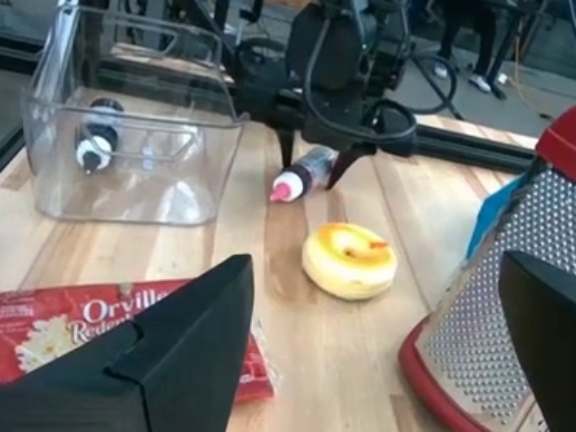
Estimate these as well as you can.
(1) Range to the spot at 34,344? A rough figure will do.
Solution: 31 centimeters.
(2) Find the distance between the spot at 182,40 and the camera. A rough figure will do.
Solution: 61 centimeters.
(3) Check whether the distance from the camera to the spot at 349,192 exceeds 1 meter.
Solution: No.
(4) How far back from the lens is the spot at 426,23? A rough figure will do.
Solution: 429 centimeters.
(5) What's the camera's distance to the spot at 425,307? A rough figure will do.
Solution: 43 centimeters.
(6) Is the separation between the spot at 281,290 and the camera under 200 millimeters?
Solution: No.
